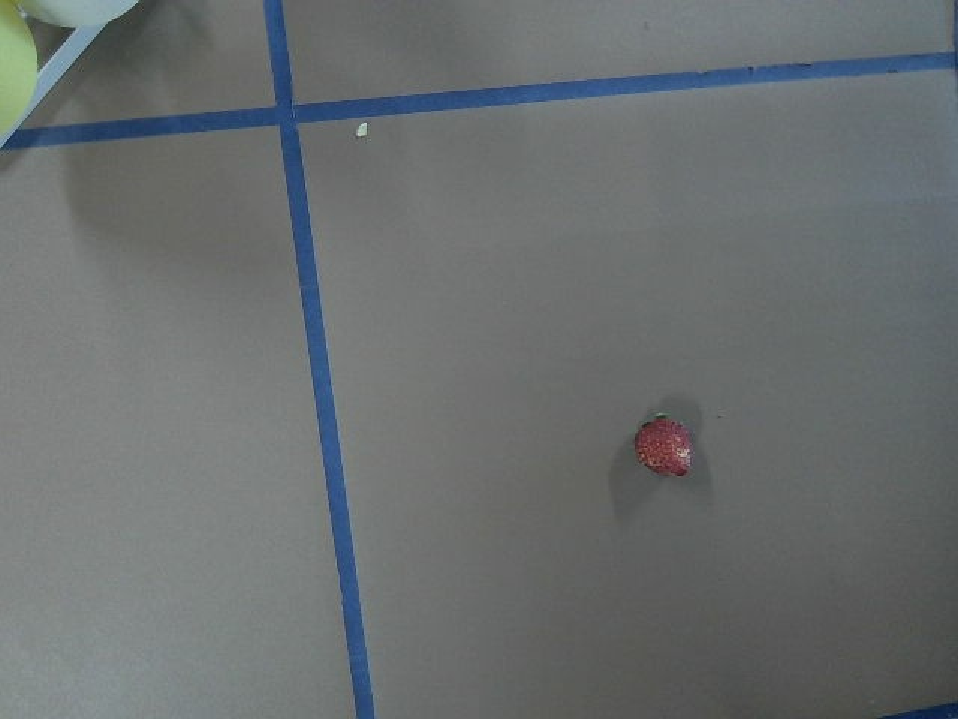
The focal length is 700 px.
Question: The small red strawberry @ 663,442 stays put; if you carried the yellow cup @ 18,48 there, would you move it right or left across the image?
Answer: right

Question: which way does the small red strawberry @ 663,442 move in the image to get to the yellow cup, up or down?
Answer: up

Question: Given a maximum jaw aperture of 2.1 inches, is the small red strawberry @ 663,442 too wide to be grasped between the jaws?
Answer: No

